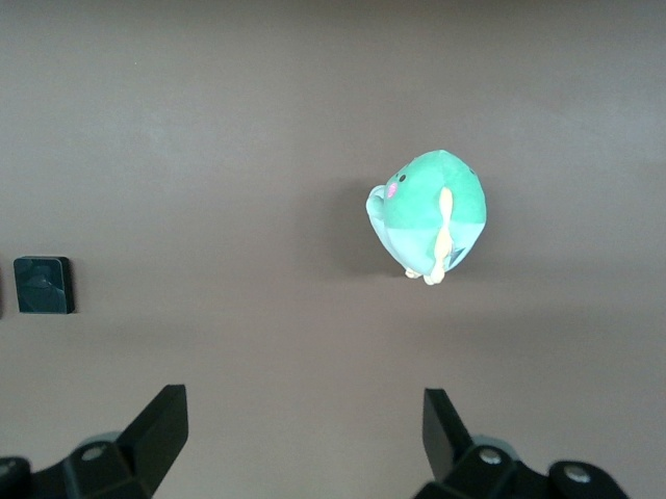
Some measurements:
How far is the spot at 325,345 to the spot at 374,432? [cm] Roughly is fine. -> 16 cm
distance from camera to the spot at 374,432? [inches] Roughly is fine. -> 24 in
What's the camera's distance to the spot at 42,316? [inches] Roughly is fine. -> 24 in
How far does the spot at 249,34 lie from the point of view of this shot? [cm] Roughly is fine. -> 53 cm
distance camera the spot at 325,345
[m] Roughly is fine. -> 0.59 m
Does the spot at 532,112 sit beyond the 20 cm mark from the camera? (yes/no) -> yes
